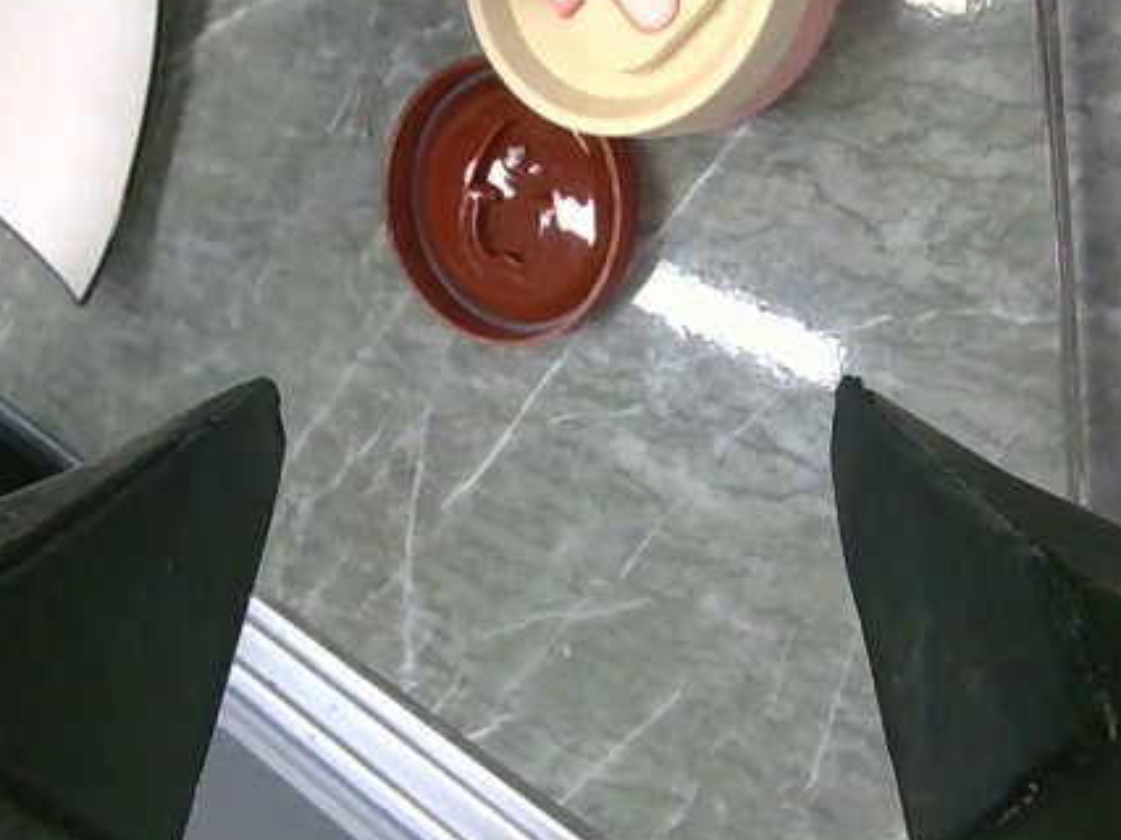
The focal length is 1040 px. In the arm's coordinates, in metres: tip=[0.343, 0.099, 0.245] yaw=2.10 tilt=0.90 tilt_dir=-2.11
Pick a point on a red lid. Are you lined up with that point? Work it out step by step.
Red lid: pixel (510, 211)
Going straight down, the gripper lands at: (940, 262)
Gap right in the picture ≈ -0.169 m
Gap up in the picture ≈ 0.013 m
Picture right, in the arm's axes = (cos(yaw), sin(yaw)) = (cos(2.10), sin(2.10)) = (-0.505, 0.863)
Picture up, in the arm's axes = (-sin(yaw), cos(yaw)) = (-0.863, -0.505)
Move = gap right * picture right + gap up * picture up = -0.169 * (-0.505, 0.863) + 0.013 * (-0.863, -0.505) = (0.074, -0.152) m
Target = tip + move = (0.343, 0.099) + (0.074, -0.152) = (0.417, -0.053) m
Length of the move = sqrt(0.074^2 + (-0.152)^2) = 0.169 m
Lined up (within 0.02 m)? 0.169 >= 0.02, so no
